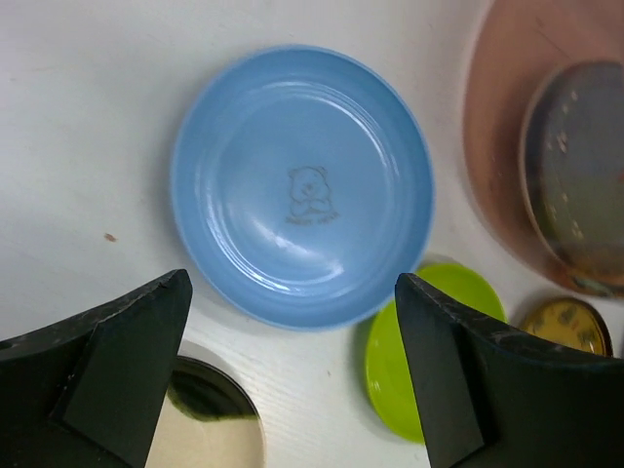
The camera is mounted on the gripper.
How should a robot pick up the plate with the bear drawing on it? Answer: Grip it gently by the rim.
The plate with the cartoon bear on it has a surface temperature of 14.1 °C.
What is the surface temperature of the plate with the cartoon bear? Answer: 14.1 °C
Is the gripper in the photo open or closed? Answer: The gripper is open, with a wide gap between its two fingers.
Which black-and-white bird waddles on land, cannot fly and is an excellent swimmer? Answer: A penguin
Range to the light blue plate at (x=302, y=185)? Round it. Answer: 11 in
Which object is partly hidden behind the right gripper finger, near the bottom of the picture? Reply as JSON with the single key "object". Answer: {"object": "bright green dish"}
